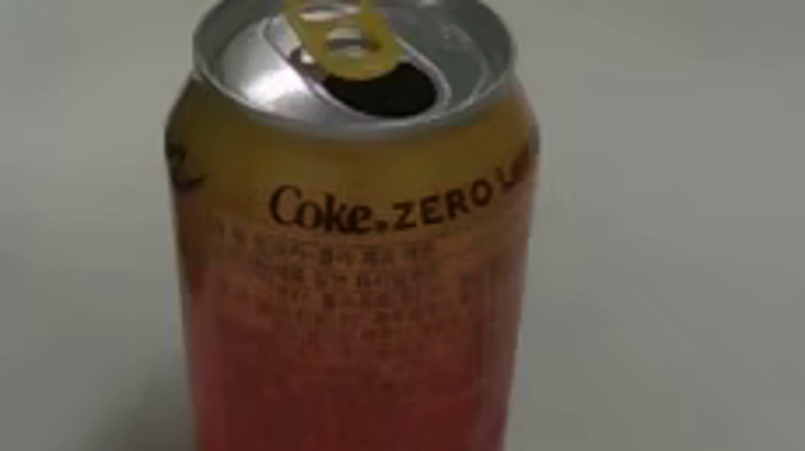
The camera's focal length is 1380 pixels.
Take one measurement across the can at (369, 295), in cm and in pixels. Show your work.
True size ≈ 6.1 cm
Endpoints: (183, 295), (519, 295)
Size in the image = 519 - 183 = 336 px
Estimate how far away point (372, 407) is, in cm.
24.9
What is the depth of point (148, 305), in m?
0.381
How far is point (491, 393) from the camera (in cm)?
26.6
